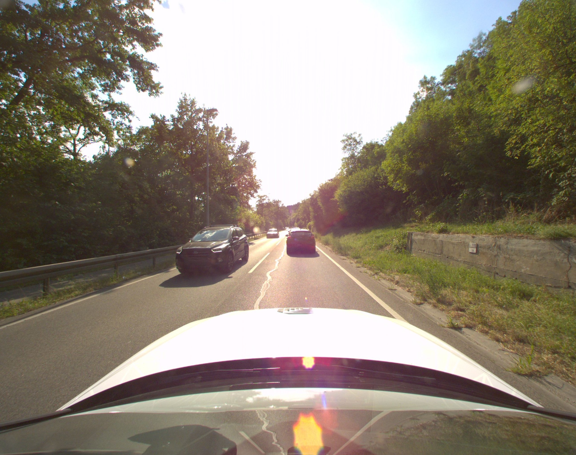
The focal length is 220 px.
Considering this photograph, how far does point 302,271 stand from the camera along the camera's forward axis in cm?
744

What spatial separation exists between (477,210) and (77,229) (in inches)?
642

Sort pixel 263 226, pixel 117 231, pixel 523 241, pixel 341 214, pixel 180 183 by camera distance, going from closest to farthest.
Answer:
pixel 523 241
pixel 117 231
pixel 180 183
pixel 341 214
pixel 263 226

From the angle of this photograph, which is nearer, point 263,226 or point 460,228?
point 460,228

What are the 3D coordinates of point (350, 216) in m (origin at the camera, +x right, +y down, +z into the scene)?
(7.07, -1.14, 26.04)

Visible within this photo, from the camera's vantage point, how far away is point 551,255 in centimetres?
401

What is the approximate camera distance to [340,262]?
933cm

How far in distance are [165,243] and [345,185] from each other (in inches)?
706

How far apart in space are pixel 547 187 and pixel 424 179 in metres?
6.69

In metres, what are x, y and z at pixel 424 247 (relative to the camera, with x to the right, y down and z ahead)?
(4.88, 0.78, 7.96)

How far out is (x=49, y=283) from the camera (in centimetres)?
712

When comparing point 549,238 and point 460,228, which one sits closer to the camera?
point 549,238

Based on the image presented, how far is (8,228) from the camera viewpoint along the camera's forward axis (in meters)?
7.02

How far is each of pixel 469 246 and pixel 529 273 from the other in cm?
160

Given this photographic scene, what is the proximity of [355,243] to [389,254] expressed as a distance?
6166mm

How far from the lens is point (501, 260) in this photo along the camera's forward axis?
4965mm

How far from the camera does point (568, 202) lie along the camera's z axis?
20.7ft

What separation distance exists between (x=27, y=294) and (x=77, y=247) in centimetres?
439

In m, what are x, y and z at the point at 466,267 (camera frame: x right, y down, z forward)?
(4.71, 1.09, 5.82)

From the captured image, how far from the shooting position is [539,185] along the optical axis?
651 centimetres

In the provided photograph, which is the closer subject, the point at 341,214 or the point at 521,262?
the point at 521,262

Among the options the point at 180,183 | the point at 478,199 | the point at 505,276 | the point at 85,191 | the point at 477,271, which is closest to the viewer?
the point at 505,276

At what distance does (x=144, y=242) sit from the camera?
43.8ft
